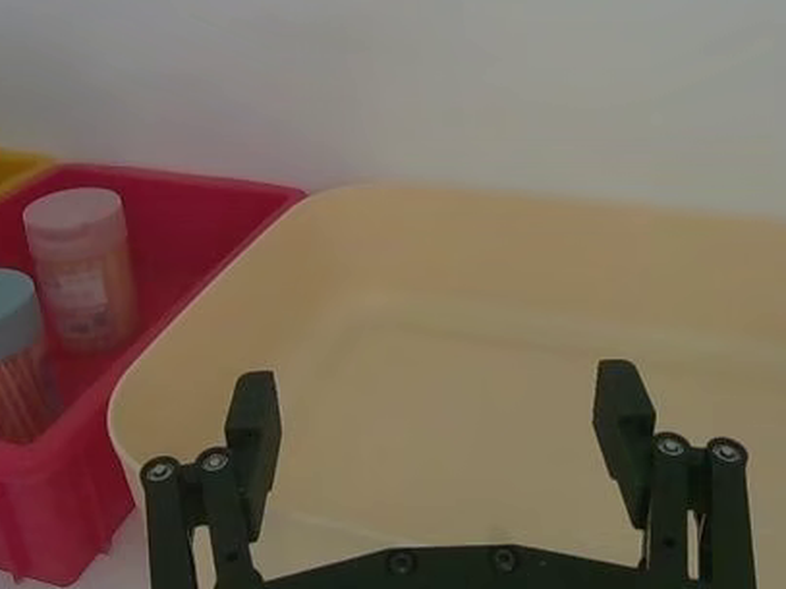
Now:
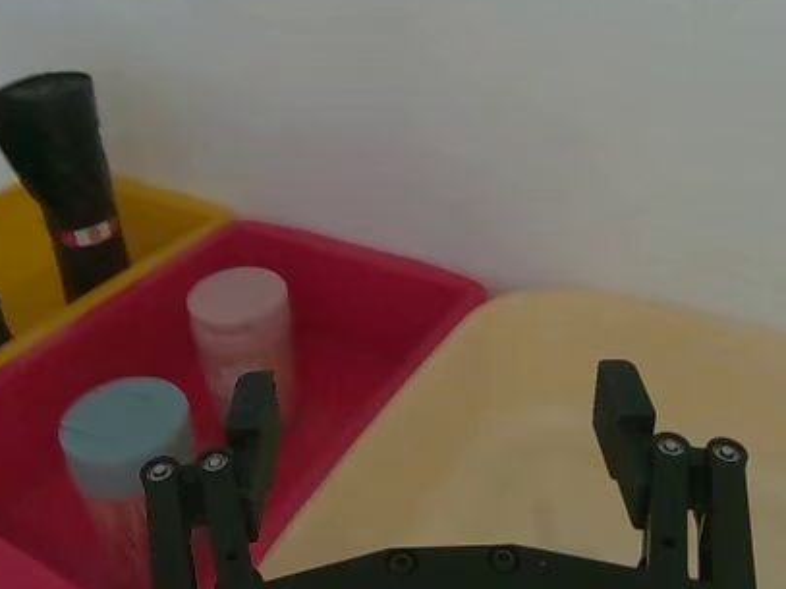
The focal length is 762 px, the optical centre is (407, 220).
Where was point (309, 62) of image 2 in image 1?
[126, 2]
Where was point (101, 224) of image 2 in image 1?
out of view
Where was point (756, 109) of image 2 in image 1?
[509, 5]
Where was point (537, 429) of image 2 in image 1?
[362, 312]
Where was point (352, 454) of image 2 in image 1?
[195, 303]
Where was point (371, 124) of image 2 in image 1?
[189, 56]
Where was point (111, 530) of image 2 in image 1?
out of view
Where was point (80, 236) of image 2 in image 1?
out of view
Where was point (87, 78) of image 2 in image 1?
out of view
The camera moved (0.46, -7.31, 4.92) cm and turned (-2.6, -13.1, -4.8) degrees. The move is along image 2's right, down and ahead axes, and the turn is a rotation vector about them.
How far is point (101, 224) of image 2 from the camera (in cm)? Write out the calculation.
Match in image 1: out of view, so can't triangulate
Estimated depth ≈ 45.2 cm
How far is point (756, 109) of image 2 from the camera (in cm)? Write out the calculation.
Match in image 1: (509, 5)
Lens distortion: small
With the camera's turn undone = (509, 5) rotated by (2.6, 13.1, 4.8) degrees = (719, -30)
Parallax in y = -30 - 109 = -139 px
Pixels from centre = -30 - 220 = -250 px
Depth = (focal length * move down - pixels from centre * move ahead) / parallax = (762 * (-7.31) - (-250) * 4.92) / (-139) = (-5570.22 - (-1230)) / (-139) = -4340.22 / (-139) = 31.2 cm
